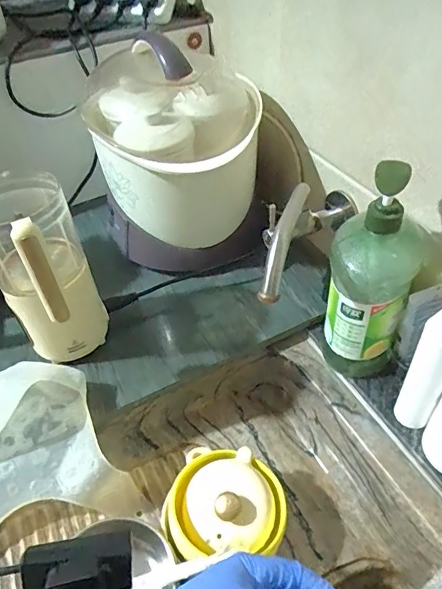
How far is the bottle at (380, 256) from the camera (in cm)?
51.5
